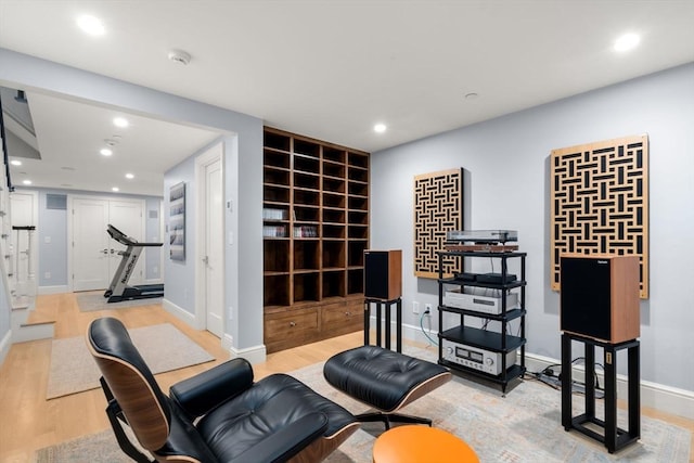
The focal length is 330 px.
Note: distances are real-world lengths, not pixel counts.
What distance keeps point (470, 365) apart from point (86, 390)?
314cm

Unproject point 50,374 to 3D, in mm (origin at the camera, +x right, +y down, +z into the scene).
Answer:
(-2651, 1279, 2965)

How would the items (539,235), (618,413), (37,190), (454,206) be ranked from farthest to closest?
(37,190) > (454,206) > (539,235) > (618,413)

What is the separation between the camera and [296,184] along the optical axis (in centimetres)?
428

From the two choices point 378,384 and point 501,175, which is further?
point 501,175

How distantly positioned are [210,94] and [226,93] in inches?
5.3

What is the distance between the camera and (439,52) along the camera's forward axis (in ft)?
7.04

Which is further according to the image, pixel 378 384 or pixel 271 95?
pixel 271 95

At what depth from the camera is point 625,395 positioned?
2482 mm

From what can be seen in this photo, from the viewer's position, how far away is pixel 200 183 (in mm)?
4332

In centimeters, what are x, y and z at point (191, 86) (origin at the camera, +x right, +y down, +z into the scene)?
(-123, -115, 262)

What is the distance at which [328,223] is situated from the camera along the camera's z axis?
162 inches

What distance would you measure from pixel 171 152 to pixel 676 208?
5.26m

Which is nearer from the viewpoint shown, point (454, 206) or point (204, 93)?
point (204, 93)

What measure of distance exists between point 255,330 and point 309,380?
31.6 inches

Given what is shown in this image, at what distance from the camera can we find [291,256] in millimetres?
3803

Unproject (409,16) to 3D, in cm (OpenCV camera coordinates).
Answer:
(34, -116, 180)

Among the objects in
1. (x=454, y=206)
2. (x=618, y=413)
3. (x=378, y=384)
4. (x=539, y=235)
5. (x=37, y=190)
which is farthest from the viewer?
(x=37, y=190)

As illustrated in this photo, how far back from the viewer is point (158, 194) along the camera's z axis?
8.41 m

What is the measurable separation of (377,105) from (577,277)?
207 cm

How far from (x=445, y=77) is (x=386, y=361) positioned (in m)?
2.10

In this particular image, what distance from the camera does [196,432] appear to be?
1477 mm

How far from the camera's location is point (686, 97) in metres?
2.27
